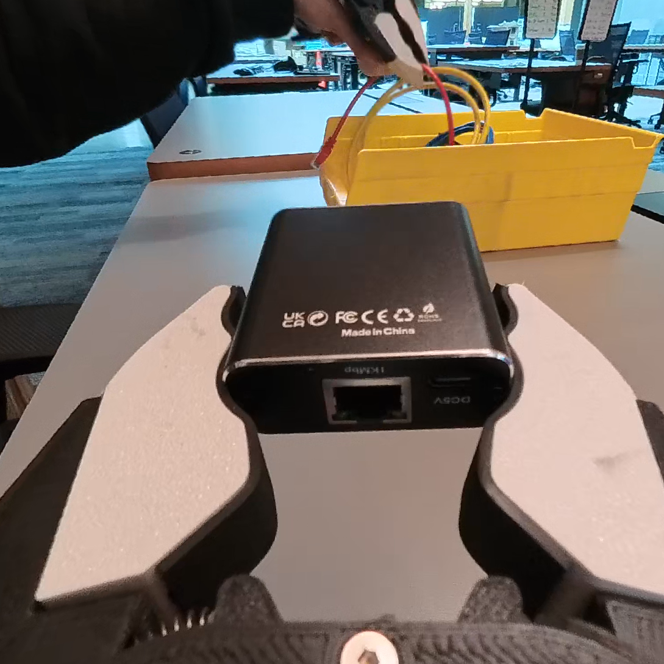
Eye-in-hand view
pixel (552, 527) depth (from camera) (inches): 2.6
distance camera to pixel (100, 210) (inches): 131.0
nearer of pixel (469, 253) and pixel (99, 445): pixel (99, 445)
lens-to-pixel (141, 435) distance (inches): 3.3
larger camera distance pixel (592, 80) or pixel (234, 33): pixel (592, 80)
